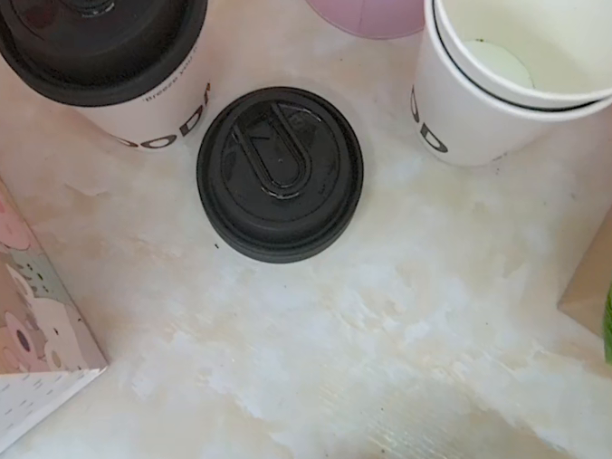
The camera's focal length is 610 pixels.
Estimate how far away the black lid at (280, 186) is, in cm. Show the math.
Actual span ≈ 8.6 cm
Opposite edges: (280, 87), (280, 262)
Apparent span = 262 − 87 = 175 px
Depth = focal length × actual span ÷ apparent span = 610 × 8.6 ÷ 175 = 30.0 cm
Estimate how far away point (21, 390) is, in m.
0.23
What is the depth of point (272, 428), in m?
0.31
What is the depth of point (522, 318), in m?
0.32
